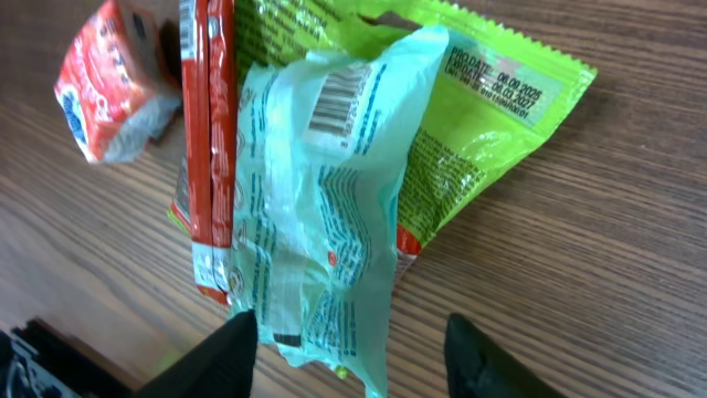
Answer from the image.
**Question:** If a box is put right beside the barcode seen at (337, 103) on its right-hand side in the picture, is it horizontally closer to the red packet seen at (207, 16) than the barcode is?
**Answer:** no

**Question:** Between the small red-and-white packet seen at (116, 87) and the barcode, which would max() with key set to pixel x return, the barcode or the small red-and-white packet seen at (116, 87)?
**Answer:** the barcode

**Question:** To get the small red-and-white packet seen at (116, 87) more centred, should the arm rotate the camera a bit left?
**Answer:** yes

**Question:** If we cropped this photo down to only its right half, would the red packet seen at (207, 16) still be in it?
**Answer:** no

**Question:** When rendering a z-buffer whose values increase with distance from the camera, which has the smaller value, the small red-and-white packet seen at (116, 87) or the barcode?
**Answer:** the barcode

